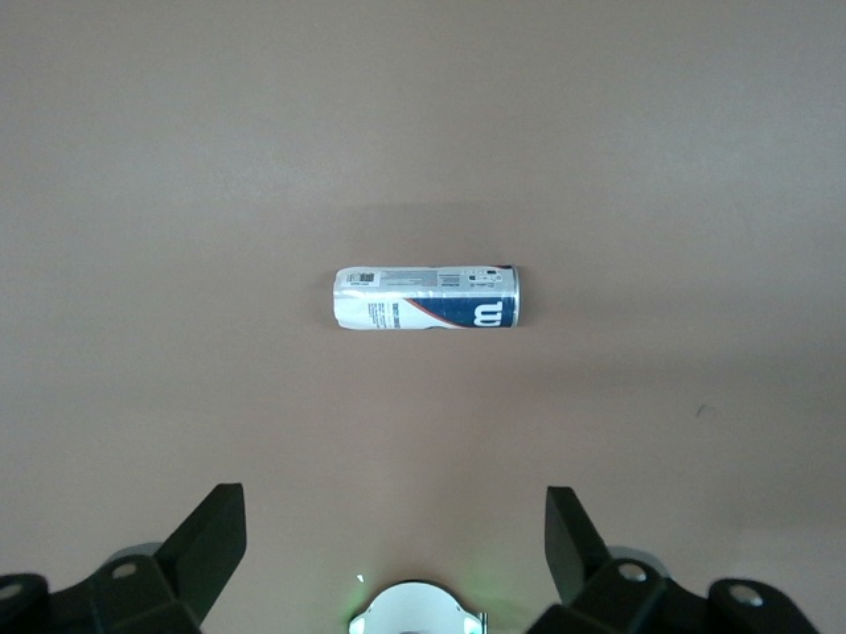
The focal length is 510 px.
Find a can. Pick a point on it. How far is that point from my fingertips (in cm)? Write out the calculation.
Where the fingertips would meet: pixel (395, 516), depth ≈ 16.4 cm
Can: pixel (377, 297), depth ≈ 57.4 cm
Ahead = object depth - fingertip depth = 57.4 - 16.4 = 41.0 cm
Right of the fingertips ≈ -4.5 cm
Down from the fingertips ≈ -9.0 cm
Distance = sqrt(ahead^2 + right^2 + down^2) = sqrt(41.0^2 + (-4.5)^2 + (-9.0)^2) = 42.2 cm
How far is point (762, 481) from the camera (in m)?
0.694
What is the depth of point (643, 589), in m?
0.099
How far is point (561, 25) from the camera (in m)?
0.591
